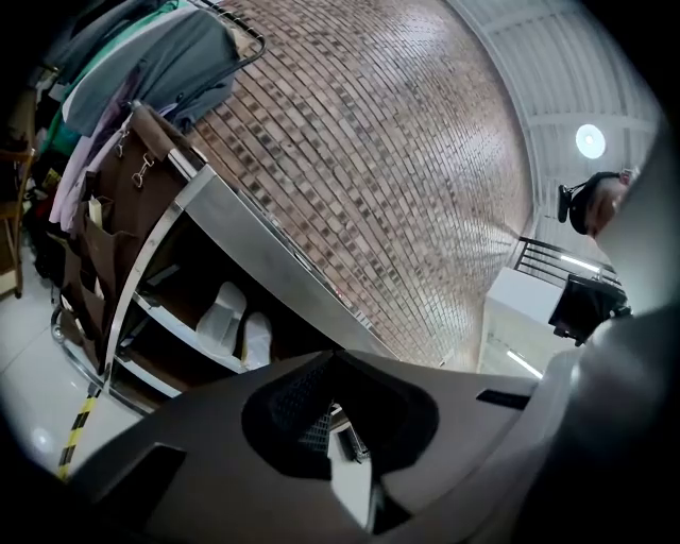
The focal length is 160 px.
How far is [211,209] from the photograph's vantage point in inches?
7.98

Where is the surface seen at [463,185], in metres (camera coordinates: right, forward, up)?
(1.046, 1.023, 0.667)

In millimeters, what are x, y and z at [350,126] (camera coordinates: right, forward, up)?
(71, 658, 709)

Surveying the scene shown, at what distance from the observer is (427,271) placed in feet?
3.727

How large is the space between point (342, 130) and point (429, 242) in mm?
914

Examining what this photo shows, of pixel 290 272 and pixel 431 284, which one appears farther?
pixel 431 284

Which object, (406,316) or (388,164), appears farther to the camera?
(406,316)

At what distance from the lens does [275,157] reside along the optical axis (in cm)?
61.1

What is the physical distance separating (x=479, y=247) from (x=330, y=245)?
1.625 meters

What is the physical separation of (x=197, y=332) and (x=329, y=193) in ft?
2.432

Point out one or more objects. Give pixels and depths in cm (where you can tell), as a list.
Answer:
- brick wall (404, 159): 80.2 cm
- brown bag (116, 211)

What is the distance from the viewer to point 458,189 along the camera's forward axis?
3.326ft

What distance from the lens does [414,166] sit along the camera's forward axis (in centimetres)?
83.7

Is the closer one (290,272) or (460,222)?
(290,272)

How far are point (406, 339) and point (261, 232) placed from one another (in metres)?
1.520

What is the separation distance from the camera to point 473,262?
1.375 metres

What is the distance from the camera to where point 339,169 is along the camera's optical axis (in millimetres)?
717

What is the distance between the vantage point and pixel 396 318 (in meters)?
1.178
